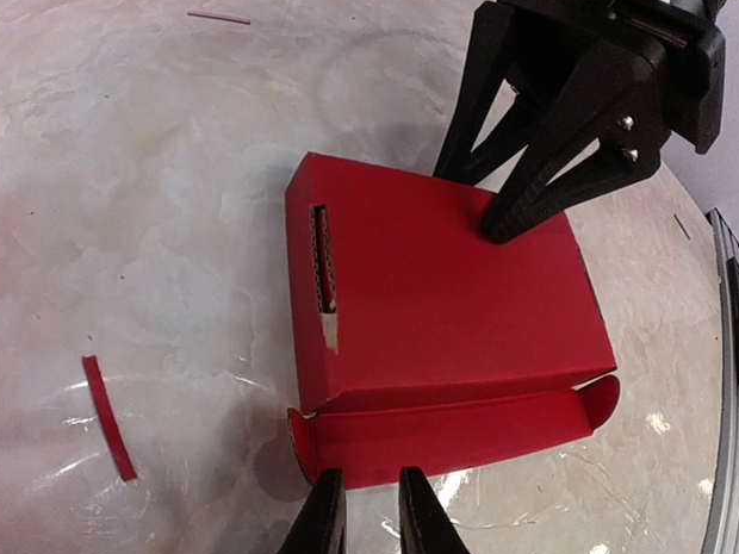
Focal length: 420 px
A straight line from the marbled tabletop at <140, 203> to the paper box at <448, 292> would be 4.2 inches long.
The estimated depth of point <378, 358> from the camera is 4.4 inches.
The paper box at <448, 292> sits 5.2 inches from the camera.
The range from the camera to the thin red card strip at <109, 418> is 3.7 inches.
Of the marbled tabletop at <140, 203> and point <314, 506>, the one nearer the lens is point <314, 506>.
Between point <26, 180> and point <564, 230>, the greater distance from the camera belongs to point <564, 230>.
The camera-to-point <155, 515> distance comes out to 3.5 inches.
